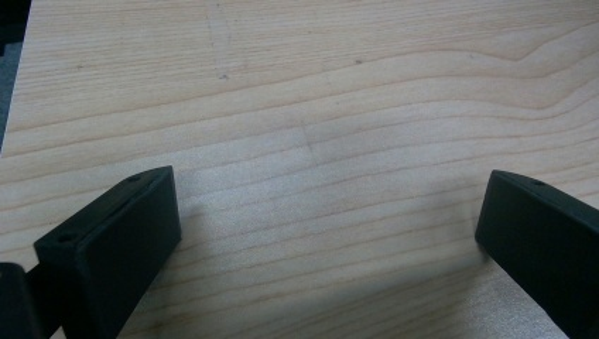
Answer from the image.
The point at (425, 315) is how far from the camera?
90 mm
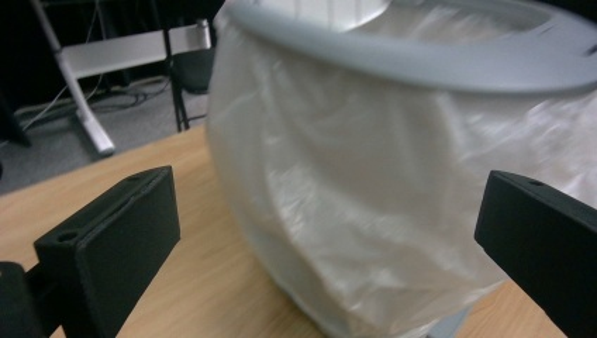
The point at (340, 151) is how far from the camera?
147 mm
